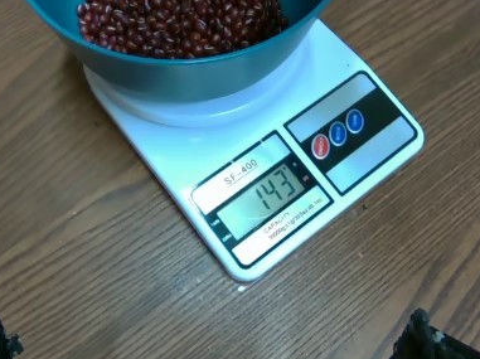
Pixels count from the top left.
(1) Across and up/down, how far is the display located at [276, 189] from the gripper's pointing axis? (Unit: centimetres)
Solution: 4.0 centimetres to the right and 3.0 centimetres down
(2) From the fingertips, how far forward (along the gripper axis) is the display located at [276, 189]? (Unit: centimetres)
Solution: 14.6 centimetres
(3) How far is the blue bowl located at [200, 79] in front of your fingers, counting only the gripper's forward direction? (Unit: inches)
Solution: 4.8 inches
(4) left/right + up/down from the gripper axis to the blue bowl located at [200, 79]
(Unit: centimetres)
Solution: 0.3 centimetres to the left and 3.7 centimetres up
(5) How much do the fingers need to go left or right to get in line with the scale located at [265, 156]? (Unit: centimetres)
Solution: 3.4 centimetres to the right
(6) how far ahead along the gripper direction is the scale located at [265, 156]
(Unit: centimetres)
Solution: 15.9 centimetres
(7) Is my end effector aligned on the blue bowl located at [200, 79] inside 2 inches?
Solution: yes
